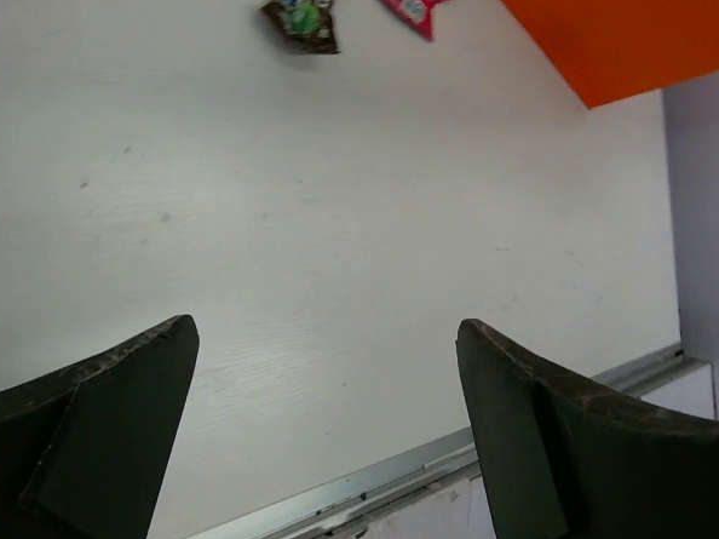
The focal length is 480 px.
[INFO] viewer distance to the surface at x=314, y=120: 13.8 inches.
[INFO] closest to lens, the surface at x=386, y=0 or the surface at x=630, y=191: The surface at x=386, y=0.
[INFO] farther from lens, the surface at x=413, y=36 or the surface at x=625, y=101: The surface at x=625, y=101.
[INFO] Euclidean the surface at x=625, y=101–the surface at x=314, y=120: 17.4 inches.
